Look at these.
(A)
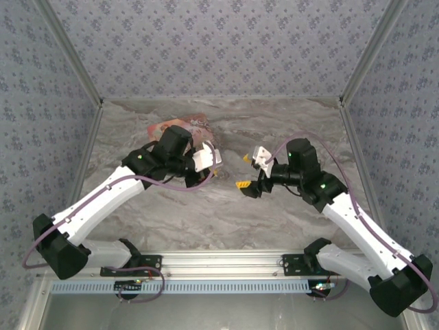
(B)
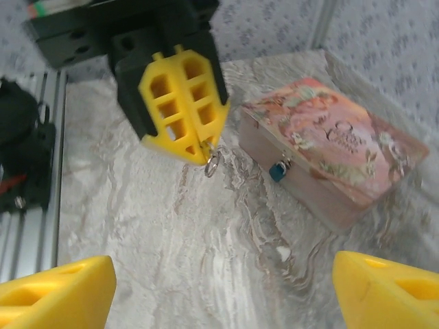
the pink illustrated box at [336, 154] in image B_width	24.1 centimeters
